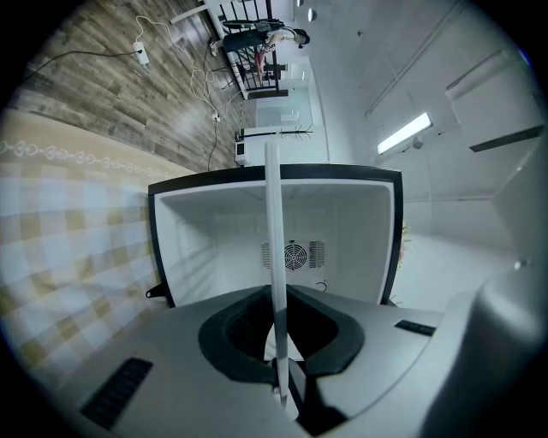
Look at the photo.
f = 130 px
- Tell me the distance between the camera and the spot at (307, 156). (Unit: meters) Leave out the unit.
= 2.84
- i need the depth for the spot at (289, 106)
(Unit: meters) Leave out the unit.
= 2.84
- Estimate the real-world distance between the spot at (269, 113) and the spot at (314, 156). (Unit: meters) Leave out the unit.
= 1.78
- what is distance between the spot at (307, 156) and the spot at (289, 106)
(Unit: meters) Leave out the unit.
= 1.64
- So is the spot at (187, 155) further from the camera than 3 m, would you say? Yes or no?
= No
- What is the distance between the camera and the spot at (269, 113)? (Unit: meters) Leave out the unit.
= 2.95
